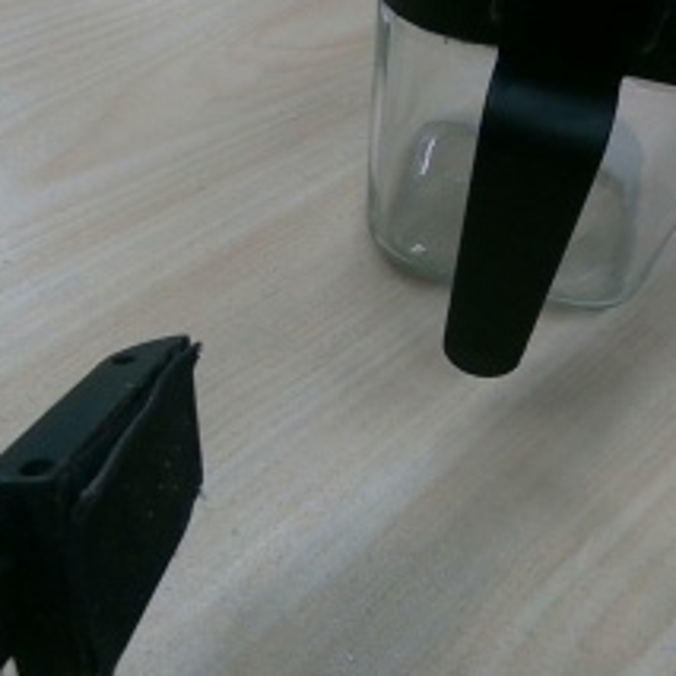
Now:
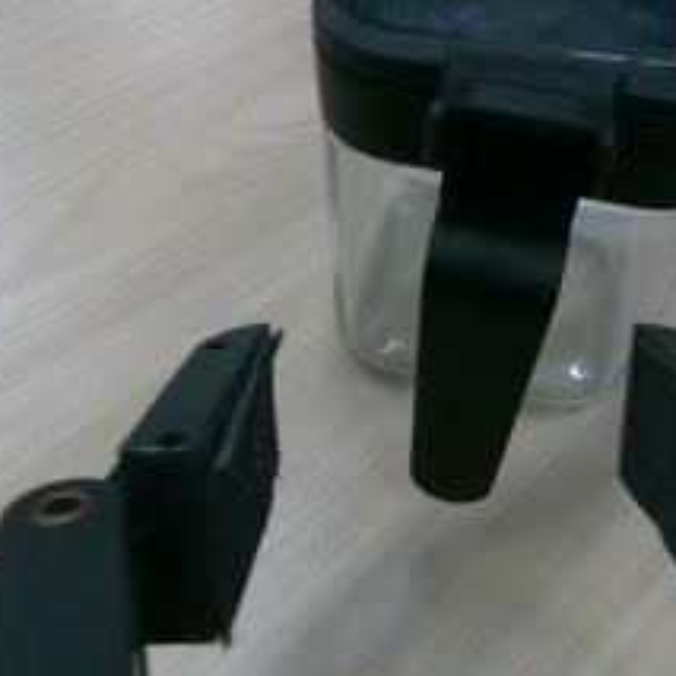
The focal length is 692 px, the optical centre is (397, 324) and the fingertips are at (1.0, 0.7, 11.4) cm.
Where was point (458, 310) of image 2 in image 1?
[508, 162]
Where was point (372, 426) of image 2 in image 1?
[400, 318]
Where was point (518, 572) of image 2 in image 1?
[535, 453]
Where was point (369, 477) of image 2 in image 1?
[396, 362]
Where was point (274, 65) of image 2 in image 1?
out of view
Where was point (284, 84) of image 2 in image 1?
[312, 8]
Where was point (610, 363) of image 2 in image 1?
[629, 269]
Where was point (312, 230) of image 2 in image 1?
[343, 142]
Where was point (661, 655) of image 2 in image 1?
[669, 527]
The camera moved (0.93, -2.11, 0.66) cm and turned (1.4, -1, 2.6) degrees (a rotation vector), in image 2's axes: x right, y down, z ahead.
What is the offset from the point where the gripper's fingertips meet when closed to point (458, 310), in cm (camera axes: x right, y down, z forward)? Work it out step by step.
Match in image 1: (508, 162)
Lens distortion: small
With the camera's turn undone = (508, 162) rotated by (-1.4, 1, -2.6) degrees = (513, 174)
Parallax in y = 174 − 310 = -136 px
Pixels from centre = 174 − 324 = -150 px
Depth = (focal length × move down − pixels from centre × move ahead) / parallax = (692 × (-2.11) − (-150) × 0.66) / (-136) = (-1460.12 − (-99)) / (-136) = -1361.12 / (-136) = 10.0 cm
Right of the camera = (x − centre x) × depth / focal length = (458 − 397) × 10.0 / 692 = 0.9 cm
Down from the camera = (y − centre y) × depth / focal length = (310 − 324) × 10.0 / 692 = -0.2 cm
From the fingertips = (right, down, depth) − fingertips = (0.9, -0.2, 10.0) − (1.0, 0.7, 11.4) = (-0.1, -0.9, -1.4) cm
If I closed now, would that point be between the fingertips? maybe
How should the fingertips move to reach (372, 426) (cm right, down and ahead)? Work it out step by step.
Match in image 1: (400, 318)
Lens distortion: small
With the camera's turn undone = (400, 318) rotated by (-1.4, 1, -2.6) degrees = (412, 335)
Parallax in y = 335 − 426 = -91 px
Pixels from centre = 335 − 324 = 11 px
Depth = (focal length × move down − pixels from centre × move ahead) / parallax = (692 × (-2.11) − 11 × 0.66) / (-91) = (-1460.12 − 7.26) / (-91) = -1467.38 / (-91) = 16.1 cm
Right of the camera = (x − centre x) × depth / focal length = (372 − 397) × 16.1 / 692 = -0.6 cm
Down from the camera = (y − centre y) × depth / focal length = (426 − 324) × 16.1 / 692 = 2.4 cm
From the fingertips = (right, down, depth) − fingertips = (-0.6, 2.4, 16.1) − (1.0, 0.7, 11.4) = (-1.6, 1.7, 4.7) cm
If I closed now, would that point be between the fingertips? no
